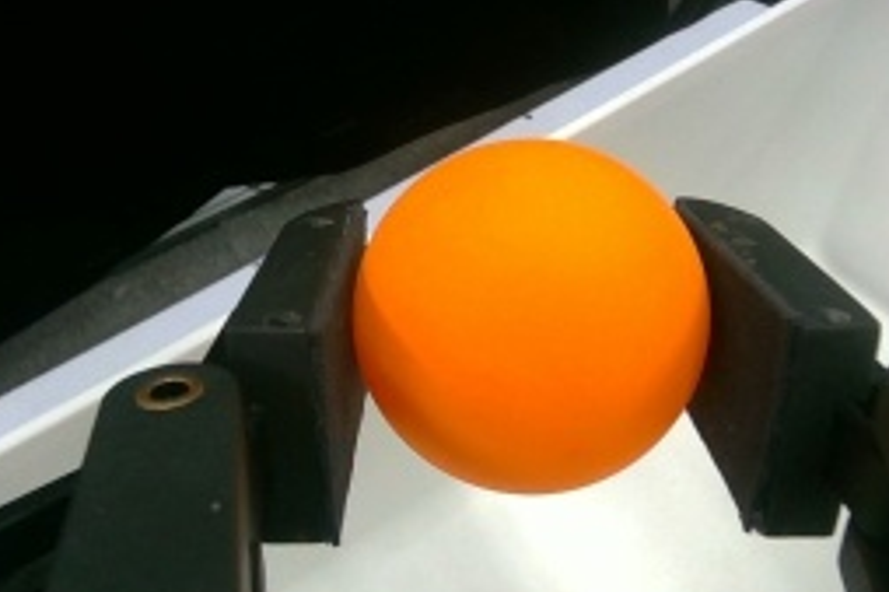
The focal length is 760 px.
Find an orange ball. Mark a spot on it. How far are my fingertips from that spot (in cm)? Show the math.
Where the fingertips would meet: at (524, 324), depth ~ 11.2 cm
Orange ball: at (530, 313), depth ~ 8.0 cm
Ahead = object depth - fingertip depth = 8.0 - 11.2 = -3.2 cm
Right of the fingertips ~ -0.2 cm
Down from the fingertips ~ -0.3 cm
Distance = sqrt(ahead**2 + right**2 + down**2) = sqrt((-3.2)**2 + (-0.2)**2 + (-0.3)**2) = 3.2 cm
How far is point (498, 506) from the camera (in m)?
0.209
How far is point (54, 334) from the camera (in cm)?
128.1
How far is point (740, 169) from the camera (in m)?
0.192
